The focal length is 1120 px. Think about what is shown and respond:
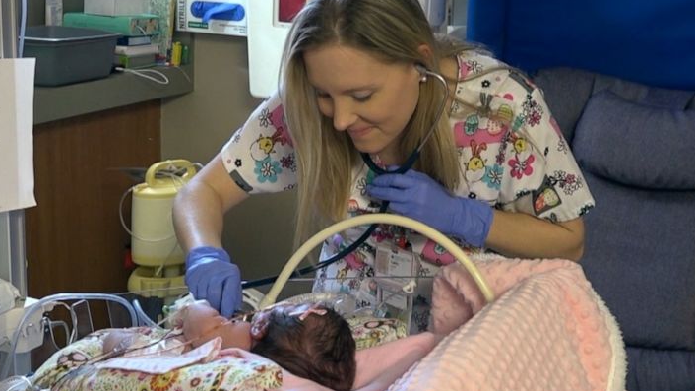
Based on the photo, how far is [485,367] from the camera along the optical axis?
1.16 m

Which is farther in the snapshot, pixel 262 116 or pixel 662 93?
pixel 662 93

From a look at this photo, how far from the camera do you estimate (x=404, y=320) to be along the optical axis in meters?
1.58

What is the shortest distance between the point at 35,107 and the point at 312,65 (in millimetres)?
1129

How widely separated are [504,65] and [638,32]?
0.71m

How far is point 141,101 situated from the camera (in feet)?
9.76

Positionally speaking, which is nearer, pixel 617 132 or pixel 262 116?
pixel 262 116

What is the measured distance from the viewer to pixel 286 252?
10.1ft

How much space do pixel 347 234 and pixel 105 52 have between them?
1.15 metres

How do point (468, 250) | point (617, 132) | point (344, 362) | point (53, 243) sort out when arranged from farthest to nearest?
point (53, 243)
point (617, 132)
point (468, 250)
point (344, 362)

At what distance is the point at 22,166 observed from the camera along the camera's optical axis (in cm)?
157

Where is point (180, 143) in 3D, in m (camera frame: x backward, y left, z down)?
(-3.17, 0.47, -0.15)

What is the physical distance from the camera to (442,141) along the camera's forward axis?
1.73m

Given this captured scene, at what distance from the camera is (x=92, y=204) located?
2.89 m

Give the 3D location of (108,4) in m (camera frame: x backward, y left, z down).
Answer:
(-2.95, 0.63, -0.51)

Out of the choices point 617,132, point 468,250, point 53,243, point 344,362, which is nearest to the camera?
point 344,362

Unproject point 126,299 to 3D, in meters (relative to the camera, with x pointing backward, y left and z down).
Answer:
(-1.58, 0.31, 0.15)

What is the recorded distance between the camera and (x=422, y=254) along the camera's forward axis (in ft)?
5.76

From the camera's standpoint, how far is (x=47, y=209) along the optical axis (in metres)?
2.74

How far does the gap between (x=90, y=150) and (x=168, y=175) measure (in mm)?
218

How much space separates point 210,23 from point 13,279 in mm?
1458

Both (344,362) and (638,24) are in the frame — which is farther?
(638,24)

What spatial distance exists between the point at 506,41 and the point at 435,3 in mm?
214
